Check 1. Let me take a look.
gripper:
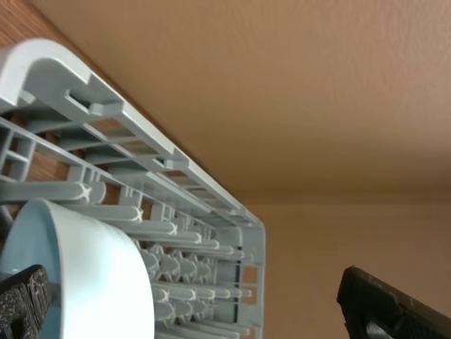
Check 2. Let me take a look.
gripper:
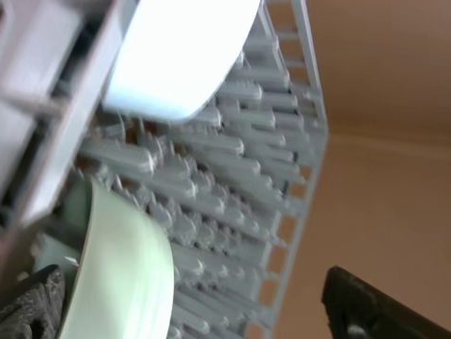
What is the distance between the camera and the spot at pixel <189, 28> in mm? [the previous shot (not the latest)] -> The camera depth at the spot at pixel <189, 28> is 253 millimeters.
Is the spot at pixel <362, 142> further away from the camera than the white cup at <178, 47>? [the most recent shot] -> Yes.
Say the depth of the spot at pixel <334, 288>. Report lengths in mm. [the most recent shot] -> The estimated depth of the spot at pixel <334, 288> from the camera is 93 millimeters.
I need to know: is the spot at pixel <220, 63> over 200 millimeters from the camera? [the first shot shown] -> Yes.
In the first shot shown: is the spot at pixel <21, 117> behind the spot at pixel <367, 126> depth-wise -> No.
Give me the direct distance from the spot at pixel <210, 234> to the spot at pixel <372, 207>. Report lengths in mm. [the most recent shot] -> Taking depth into account, the spot at pixel <210, 234> and the spot at pixel <372, 207> are 441 millimeters apart.
